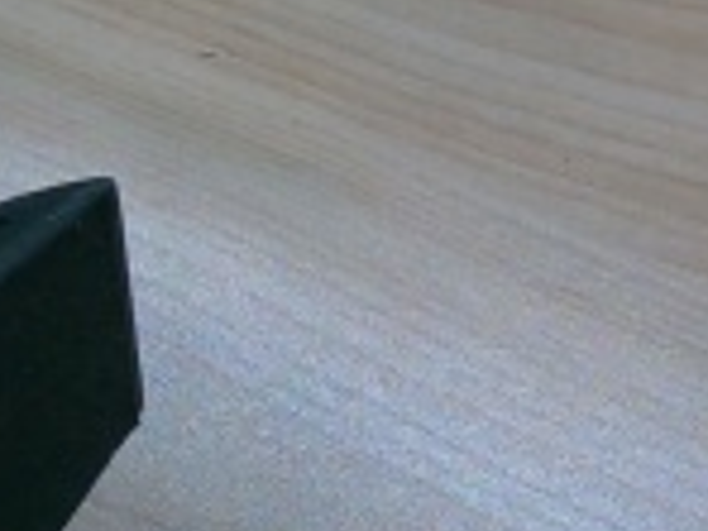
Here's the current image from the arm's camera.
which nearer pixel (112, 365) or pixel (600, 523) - pixel (112, 365)
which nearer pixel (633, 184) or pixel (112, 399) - pixel (112, 399)
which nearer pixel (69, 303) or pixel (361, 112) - pixel (69, 303)
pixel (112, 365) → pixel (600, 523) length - 4 inches
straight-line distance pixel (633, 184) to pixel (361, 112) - 2 inches
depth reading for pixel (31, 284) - 3 inches
